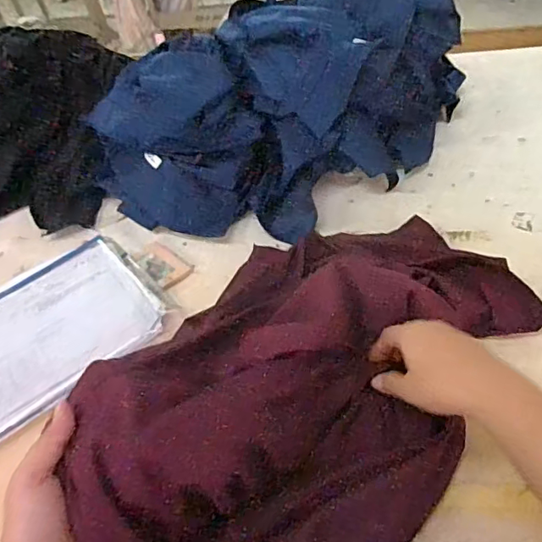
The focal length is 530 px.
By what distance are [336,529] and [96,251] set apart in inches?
20.37

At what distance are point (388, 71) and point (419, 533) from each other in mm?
642

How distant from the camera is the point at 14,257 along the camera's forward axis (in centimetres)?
84.0

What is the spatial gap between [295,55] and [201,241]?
1.064 feet

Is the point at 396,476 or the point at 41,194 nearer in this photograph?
the point at 396,476

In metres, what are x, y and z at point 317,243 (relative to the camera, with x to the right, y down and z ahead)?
(0.064, -0.036, 0.680)

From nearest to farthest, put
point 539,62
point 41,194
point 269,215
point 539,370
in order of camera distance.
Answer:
point 539,370 → point 269,215 → point 41,194 → point 539,62

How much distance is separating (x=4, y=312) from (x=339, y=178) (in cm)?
49.2

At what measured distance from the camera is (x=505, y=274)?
0.558 metres

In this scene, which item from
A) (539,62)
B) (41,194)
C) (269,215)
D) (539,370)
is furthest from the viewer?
(539,62)

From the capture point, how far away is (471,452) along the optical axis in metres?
0.457

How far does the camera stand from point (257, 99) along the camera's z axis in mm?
827

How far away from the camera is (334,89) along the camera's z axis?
2.593ft

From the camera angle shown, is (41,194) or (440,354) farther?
(41,194)

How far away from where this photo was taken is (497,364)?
14.58 inches

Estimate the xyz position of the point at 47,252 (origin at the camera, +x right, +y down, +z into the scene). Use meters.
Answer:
(-0.327, -0.028, 0.836)

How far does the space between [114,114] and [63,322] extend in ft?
1.248

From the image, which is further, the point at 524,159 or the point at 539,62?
the point at 539,62

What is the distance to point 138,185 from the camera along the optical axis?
0.838 meters

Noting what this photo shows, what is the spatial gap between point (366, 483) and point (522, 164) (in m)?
0.581

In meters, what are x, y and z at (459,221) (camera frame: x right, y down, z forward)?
(0.265, -0.070, 0.704)

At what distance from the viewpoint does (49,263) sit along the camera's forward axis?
31.01 inches

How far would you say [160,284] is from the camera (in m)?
0.713
